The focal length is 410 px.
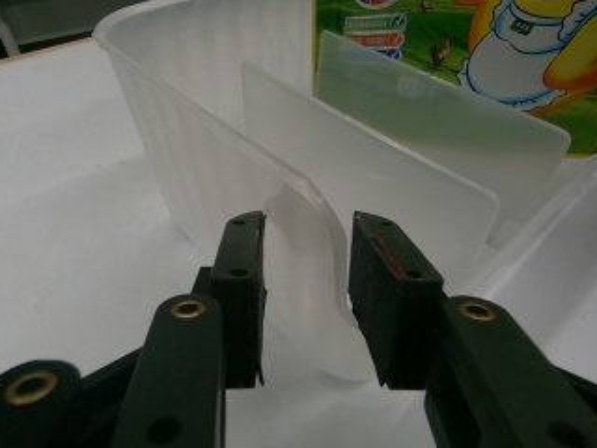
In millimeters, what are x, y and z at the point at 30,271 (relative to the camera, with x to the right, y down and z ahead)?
(-121, 22, 174)

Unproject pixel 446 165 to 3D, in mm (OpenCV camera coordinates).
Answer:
(65, -26, 184)

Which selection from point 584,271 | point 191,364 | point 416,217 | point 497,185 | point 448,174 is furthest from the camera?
point 584,271

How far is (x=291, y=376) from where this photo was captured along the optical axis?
148 mm

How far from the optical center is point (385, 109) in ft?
0.641

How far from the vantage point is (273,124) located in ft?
0.624

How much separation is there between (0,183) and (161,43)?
13.3cm

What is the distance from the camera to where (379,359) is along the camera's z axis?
0.081 meters

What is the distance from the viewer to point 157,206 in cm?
20.7

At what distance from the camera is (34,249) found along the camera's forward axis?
0.182 meters

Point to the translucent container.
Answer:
(247, 140)

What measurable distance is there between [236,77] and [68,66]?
0.683 ft

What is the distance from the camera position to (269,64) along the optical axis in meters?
0.204

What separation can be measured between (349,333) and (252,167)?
4.6cm

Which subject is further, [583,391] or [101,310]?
[101,310]

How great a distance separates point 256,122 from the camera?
19.9 cm

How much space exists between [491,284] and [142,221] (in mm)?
167

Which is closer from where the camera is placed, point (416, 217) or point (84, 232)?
point (416, 217)
